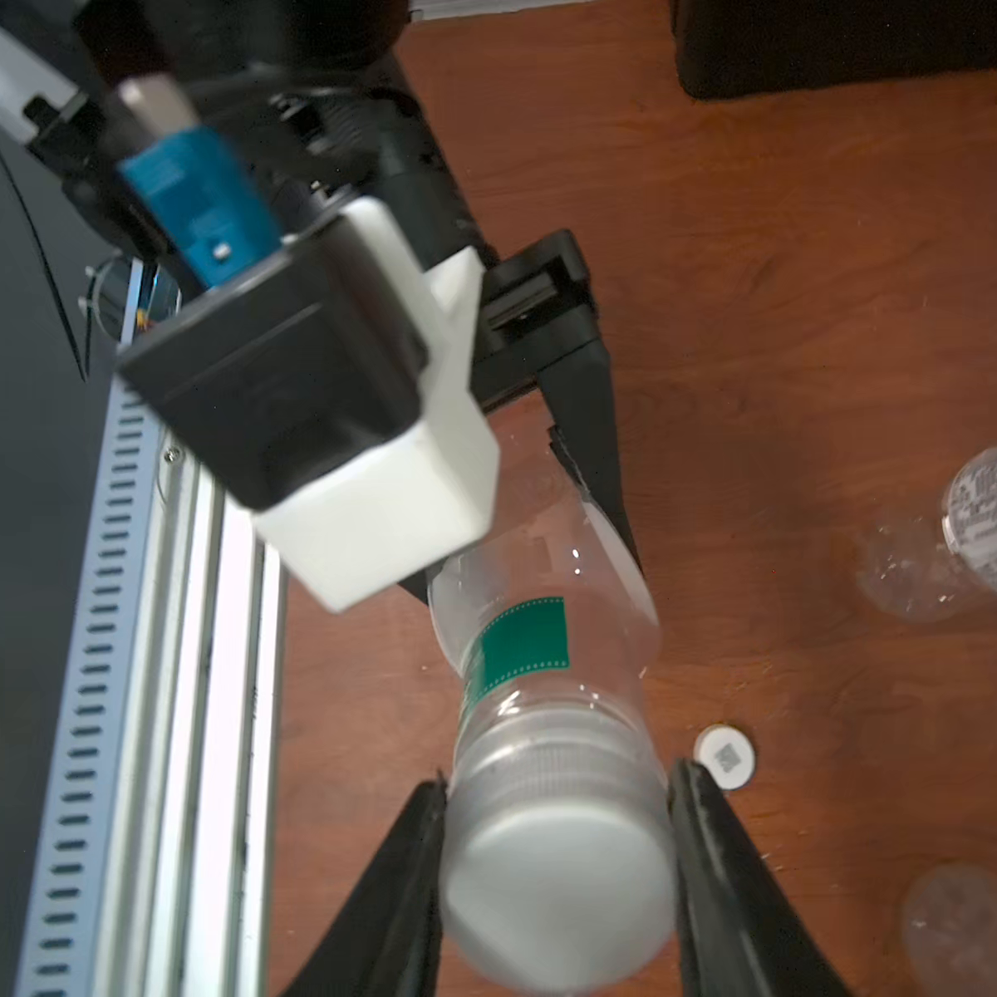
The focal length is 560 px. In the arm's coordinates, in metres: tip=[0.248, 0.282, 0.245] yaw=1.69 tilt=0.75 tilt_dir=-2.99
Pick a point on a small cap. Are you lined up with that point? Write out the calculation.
Small cap: at (725, 753)
Spot straight below the gripper: (565, 808)
Gap right in the picture ~ 0.082 m
Gap up in the picture ~ -0.021 m (measured parallel to the ground, though from here the point appears above the landing spot)
Picture right, in the arm's axes = (cos(yaw), sin(yaw)) = (cos(1.69), sin(1.69)) = (-0.119, 0.993)
Picture up, in the arm's axes = (-sin(yaw), cos(yaw)) = (-0.993, -0.119)
Move = gap right * picture right + gap up * picture up = 0.082 * (-0.119, 0.993) + (-0.021) * (-0.993, -0.119) = (0.011, 0.084) m
Target = tip + move = (0.248, 0.282) + (0.011, 0.084) = (0.259, 0.366) m
Distance to move = sqrt(0.011**2 + 0.084**2) = 0.085 m
Lined up (within 0.02 m)? 0.085 >= 0.02, so no
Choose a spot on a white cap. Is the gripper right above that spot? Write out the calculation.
White cap: at (559, 866)
Spot straight below the gripper: (565, 808)
Gap right in the picture ~ -0.001 m
Gap up in the picture ~ -0.006 m
Picture right, in the arm's axes = (cos(yaw), sin(yaw)) = (cos(1.69), sin(1.69)) = (-0.119, 0.993)
Picture up, in the arm's axes = (-sin(yaw), cos(yaw)) = (-0.993, -0.119)
Move = gap right * picture right + gap up * picture up = -0.001 * (-0.119, 0.993) + (-0.006) * (-0.993, -0.119) = (0.006, 0.000) m
Target = tip + move = (0.248, 0.282) + (0.006, 0.000) = (0.254, 0.282) m
Distance to move = sqrt(0.006**2 + 0.000**2) = 0.006 m
Lined up (within 0.02 m)? 0.006 < 0.02, so yes
